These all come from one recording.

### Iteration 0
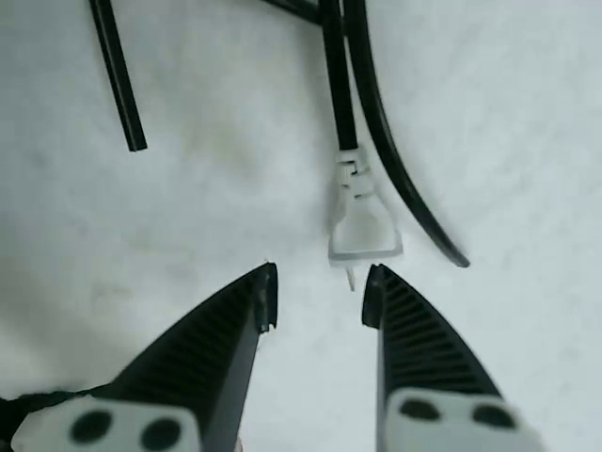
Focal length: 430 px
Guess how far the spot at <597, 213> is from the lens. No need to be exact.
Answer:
about 134 millimetres
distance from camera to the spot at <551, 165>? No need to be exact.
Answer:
about 127 millimetres
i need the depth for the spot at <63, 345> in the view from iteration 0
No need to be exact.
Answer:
about 193 millimetres
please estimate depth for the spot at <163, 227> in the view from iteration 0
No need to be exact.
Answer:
about 152 millimetres

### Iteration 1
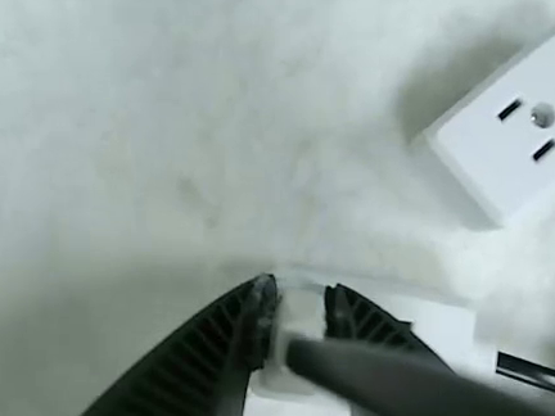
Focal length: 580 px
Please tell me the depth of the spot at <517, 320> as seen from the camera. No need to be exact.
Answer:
about 137 millimetres
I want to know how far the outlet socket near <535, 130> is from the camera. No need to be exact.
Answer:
about 132 millimetres
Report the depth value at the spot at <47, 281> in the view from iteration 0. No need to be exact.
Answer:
about 172 millimetres
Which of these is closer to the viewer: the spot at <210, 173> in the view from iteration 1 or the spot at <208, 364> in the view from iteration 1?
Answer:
the spot at <208, 364> in the view from iteration 1
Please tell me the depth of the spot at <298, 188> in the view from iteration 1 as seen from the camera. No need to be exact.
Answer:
about 141 millimetres
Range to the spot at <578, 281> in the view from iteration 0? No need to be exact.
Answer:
about 149 millimetres
